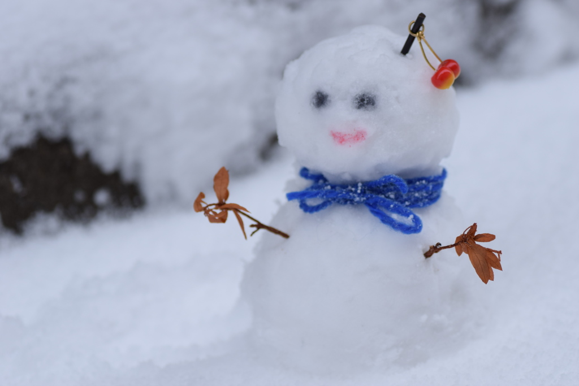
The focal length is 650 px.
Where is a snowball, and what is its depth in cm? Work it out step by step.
Location: (364, 109)
Endpoints: (281, 90), (456, 128)
Span in pixels = sqrt((456 - 281)^2 + (128 - 90)^2) = 179 px
Physical span: about 7.8 cm
Distance from the camera = focal length * physical span / span in pixels = 650 * 7.8 / 179 = 28.3 cm
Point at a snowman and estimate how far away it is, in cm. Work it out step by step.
Location: (360, 213)
Endpoints: (351, 368), (371, 26)
Span in pixels = sqrt((371 - 351)^2 + (368 - 26)^2) = 343 px
Physical span: about 15.2 cm
Distance from the camera = focal length * physical span / span in pixels = 650 * 15.2 / 343 = 28.8 cm
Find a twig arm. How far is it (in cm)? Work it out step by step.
Location: (263, 226)
Endpoints: (239, 213), (289, 238)
Span in pixels = sqrt((289 - 239)^2 + (238 - 213)^2) = 56 px
Physical span: about 2.5 cm
Distance from the camera = focal length * physical span / span in pixels = 650 * 2.5 / 56 = 29.0 cm
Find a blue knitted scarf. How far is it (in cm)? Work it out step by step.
Location: (376, 196)
Endpoints: (288, 193), (437, 200)
Span in pixels = sqrt((437 - 288)^2 + (200 - 193)^2) = 149 px
Physical span: about 6.6 cm
Distance from the camera = focal length * physical span / span in pixels = 650 * 6.6 / 149 = 28.8 cm
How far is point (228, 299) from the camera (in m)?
0.387
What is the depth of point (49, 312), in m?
0.365
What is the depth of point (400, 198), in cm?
28.5
